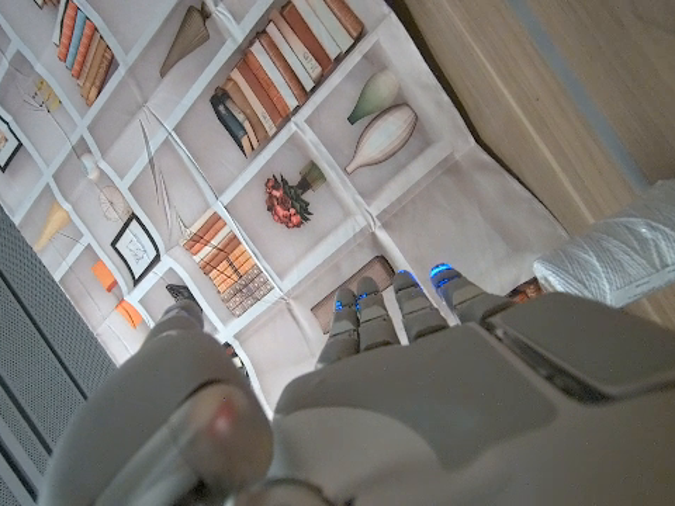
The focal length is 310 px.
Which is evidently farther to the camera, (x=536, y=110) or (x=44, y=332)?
(x=44, y=332)

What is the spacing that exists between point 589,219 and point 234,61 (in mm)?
543

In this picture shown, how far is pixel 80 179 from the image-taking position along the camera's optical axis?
0.603 meters

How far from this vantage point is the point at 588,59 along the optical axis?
0.249 metres

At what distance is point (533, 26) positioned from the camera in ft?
0.903

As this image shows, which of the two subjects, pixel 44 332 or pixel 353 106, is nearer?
pixel 353 106

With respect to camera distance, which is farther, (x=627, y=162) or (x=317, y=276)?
(x=317, y=276)

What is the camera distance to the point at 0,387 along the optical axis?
907 millimetres

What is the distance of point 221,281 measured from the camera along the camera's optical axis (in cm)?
59.4

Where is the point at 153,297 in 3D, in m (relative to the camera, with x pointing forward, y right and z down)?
(0.619, -0.397, 0.088)

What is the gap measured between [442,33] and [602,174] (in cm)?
24.0

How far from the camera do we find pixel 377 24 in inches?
18.52

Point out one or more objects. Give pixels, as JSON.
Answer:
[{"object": "white string", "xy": [646, 239]}]

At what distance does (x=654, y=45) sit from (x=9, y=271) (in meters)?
1.782

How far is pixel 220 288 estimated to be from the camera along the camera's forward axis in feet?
1.955

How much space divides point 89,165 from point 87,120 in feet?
0.274

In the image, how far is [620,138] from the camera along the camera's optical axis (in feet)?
0.878

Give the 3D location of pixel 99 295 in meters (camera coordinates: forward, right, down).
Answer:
(0.639, -0.546, 0.089)
